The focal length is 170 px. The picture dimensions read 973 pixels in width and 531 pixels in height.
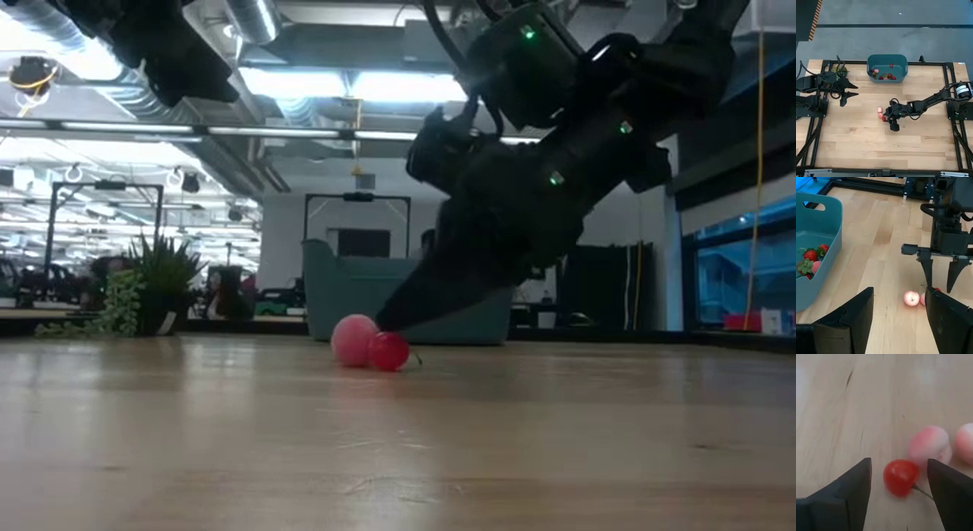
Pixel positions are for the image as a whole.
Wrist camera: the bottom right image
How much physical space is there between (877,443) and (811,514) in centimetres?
11.2

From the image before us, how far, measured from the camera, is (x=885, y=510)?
0.12 meters

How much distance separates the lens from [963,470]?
130 mm

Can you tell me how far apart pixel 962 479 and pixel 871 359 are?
18.0cm

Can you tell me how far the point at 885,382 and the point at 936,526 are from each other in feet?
0.48

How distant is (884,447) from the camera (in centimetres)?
14.5

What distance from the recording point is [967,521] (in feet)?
0.22

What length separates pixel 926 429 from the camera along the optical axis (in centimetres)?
12.5

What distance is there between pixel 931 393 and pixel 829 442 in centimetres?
11.2

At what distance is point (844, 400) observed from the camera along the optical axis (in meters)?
0.17

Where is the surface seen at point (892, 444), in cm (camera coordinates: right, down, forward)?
(0.7, 0.2, 14.6)

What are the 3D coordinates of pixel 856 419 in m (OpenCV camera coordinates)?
(-0.027, -0.022, 0.161)

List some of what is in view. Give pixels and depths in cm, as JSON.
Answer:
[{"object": "small red cherry", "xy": [900, 477], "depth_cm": 11.3}]

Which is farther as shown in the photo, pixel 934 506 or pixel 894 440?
pixel 894 440

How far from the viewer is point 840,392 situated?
7.12 inches

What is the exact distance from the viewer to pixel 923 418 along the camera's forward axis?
156 millimetres

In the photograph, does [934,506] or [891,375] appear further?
[891,375]

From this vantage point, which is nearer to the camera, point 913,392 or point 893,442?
point 893,442
